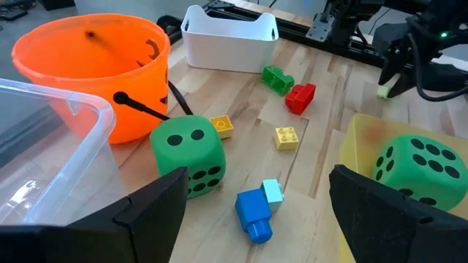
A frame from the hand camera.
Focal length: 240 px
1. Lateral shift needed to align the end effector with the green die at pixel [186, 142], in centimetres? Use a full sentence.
Laterally, the green die at pixel [186, 142] lies away from the gripper tips by 6.9 cm to the left.
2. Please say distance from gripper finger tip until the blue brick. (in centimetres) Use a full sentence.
From the end effector fingertips to the blue brick it is 18.5 cm.
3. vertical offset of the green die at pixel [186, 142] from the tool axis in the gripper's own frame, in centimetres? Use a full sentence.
The TCP, moving up or down in gripper coordinates to center on the green die at pixel [186, 142], needs to go 4.8 cm down.
